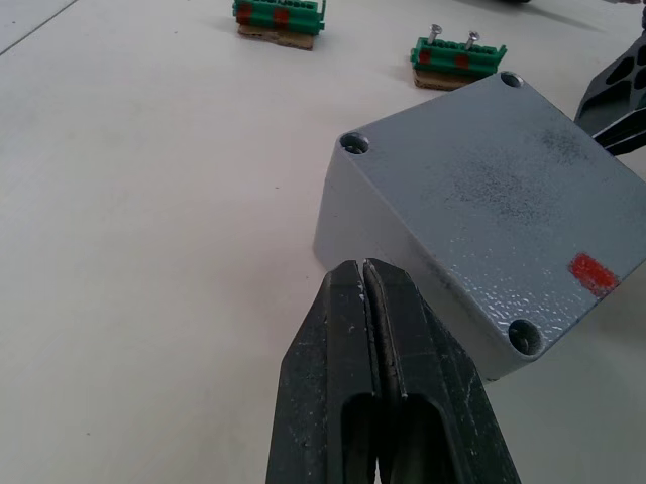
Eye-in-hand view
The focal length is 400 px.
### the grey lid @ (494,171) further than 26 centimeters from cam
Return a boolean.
false

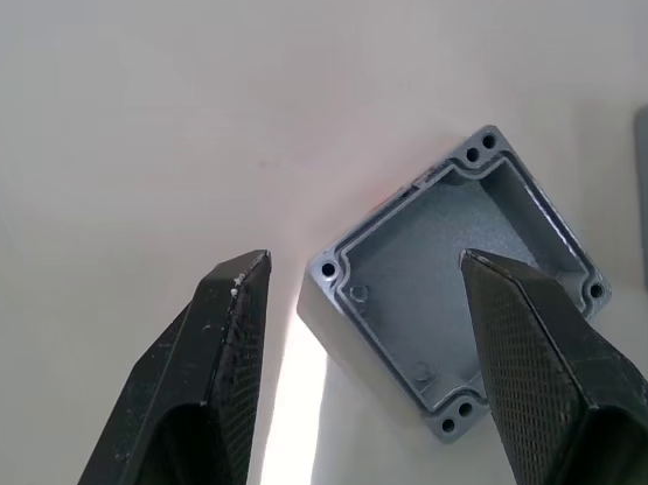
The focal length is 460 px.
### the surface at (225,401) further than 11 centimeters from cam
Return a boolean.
false

